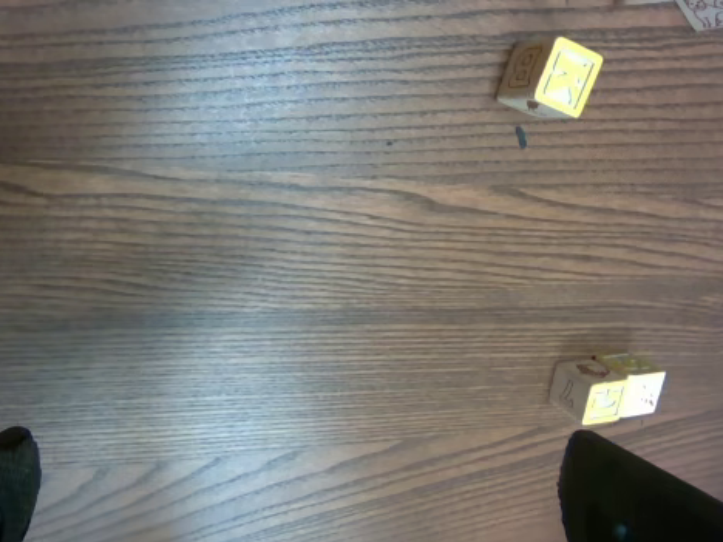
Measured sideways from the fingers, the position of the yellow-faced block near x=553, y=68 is 12.3 centimetres to the right.
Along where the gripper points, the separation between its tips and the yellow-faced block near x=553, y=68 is 18.3 centimetres.
